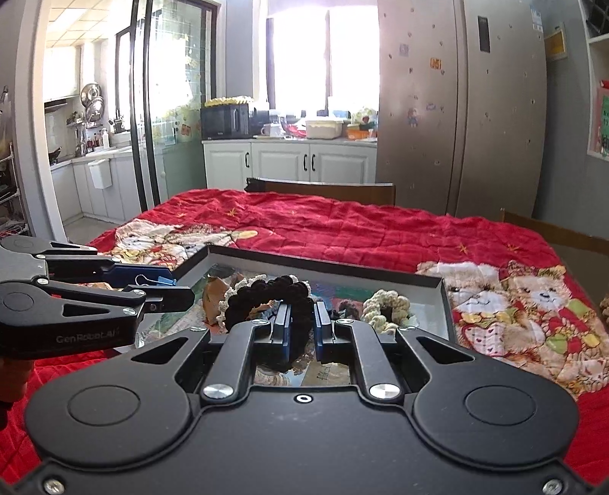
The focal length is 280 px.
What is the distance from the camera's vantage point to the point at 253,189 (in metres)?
0.87

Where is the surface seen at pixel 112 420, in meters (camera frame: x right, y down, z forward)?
(-0.038, 0.036, 0.039)

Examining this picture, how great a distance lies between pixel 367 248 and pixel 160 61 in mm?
2124

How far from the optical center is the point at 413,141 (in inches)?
49.38

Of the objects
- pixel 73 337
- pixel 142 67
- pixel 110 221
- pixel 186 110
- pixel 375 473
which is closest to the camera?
pixel 375 473

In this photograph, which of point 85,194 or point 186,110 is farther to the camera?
point 85,194

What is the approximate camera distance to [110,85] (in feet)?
8.97

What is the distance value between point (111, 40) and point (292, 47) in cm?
277.5

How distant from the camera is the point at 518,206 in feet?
3.81

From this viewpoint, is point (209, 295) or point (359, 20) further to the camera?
point (359, 20)

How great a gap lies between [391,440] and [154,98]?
2.21 m

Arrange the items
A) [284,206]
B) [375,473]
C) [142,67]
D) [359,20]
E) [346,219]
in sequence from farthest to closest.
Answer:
1. [359,20]
2. [142,67]
3. [284,206]
4. [346,219]
5. [375,473]

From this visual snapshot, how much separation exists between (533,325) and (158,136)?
2.24m

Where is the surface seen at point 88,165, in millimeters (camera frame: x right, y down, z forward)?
(-2278, -799, 2310)

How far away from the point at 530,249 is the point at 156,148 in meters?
2.18

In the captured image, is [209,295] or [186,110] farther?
[186,110]

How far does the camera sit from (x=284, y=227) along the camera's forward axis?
53.7cm

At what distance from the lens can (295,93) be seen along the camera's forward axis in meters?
2.16

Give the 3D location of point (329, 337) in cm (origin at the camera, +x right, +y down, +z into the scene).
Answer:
(1.0, 3.6, 10.1)

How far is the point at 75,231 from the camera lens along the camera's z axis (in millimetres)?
2516

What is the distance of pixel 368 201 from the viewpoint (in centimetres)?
78.8

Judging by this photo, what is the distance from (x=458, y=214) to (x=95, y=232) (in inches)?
128.44

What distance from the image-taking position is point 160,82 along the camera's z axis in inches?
65.72
